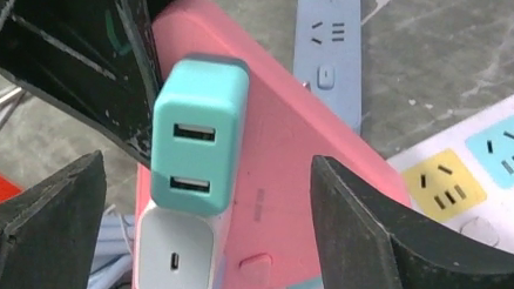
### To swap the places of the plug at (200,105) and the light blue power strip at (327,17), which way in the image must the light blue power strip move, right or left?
left

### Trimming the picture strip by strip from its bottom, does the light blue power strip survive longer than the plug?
yes

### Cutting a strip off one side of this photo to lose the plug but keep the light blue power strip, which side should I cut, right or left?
left

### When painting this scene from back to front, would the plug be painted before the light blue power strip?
no

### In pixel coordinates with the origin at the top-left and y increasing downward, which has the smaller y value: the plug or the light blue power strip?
the light blue power strip

